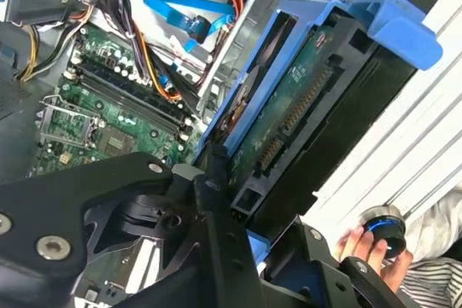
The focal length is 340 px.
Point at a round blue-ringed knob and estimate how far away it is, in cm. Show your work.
Location: (385, 226)
Endpoints: (372, 207), (403, 249)
Size in the image = √((403 - 372)² + (249 - 207)²) = 52 px
Physical size ≈ 7.3 cm
Depth = focal length × physical size / size in the image = 340 × 7.3 / 52 = 47.7 cm
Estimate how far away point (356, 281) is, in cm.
11.2
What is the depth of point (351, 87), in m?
0.100
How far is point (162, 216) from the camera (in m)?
0.111
